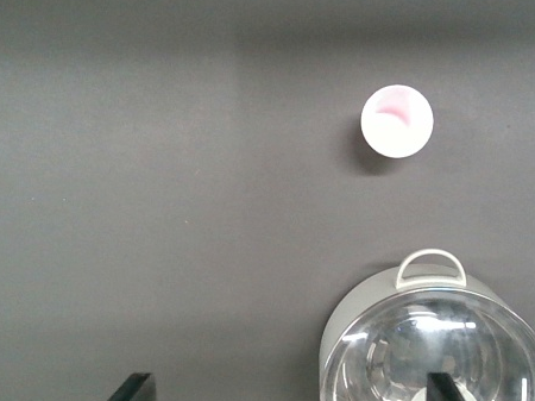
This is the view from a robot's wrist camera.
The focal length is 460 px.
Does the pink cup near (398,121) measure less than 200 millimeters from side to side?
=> yes
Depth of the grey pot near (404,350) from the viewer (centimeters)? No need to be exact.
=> 58 centimeters
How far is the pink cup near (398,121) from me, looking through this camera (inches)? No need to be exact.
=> 22 inches
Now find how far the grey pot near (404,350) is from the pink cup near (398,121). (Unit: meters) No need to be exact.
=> 0.28 meters
